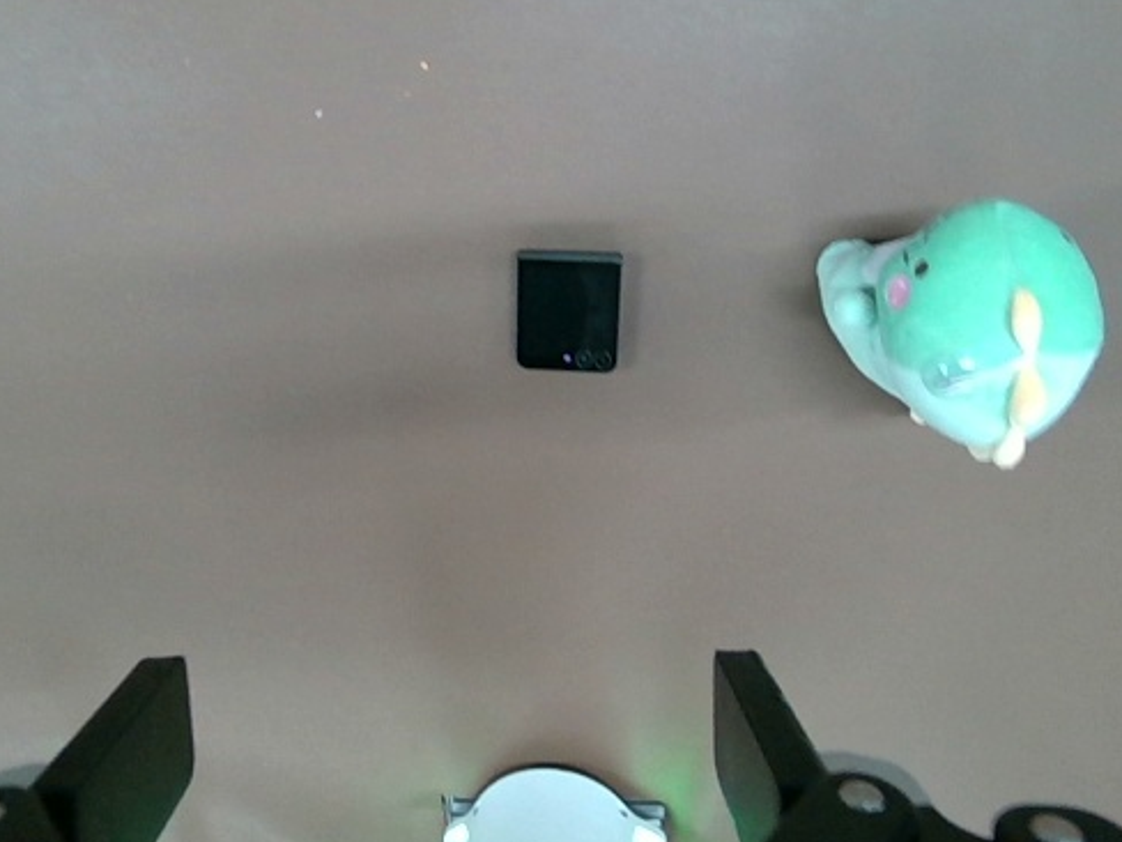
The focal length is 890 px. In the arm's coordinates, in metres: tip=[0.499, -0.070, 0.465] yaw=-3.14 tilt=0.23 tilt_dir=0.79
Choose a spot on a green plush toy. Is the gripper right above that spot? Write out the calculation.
Green plush toy: at (973, 318)
Where the gripper would land: (599, 247)
Error right in the picture: about 0.186 m
Error up in the picture: about 0.000 m
Picture right, in the arm's axes = (cos(yaw), sin(yaw)) = (cos(-3.14), sin(-3.14)) = (-1.000, -0.002)
Picture up, in the arm's axes = (-sin(yaw), cos(yaw)) = (0.002, -1.000)
Move = error right * picture right + error up * picture up = 0.186 * (-1.000, -0.002) + 0.000 * (0.002, -1.000) = (-0.186, 0.000) m
Target = tip + move = (0.499, -0.070) + (-0.186, 0.000) = (0.313, -0.070) m
Distance to move = sqrt((-0.186)^2 + 0.000^2) = 0.186 m
Lined up (within 0.02 m)? 0.186 >= 0.02, so no
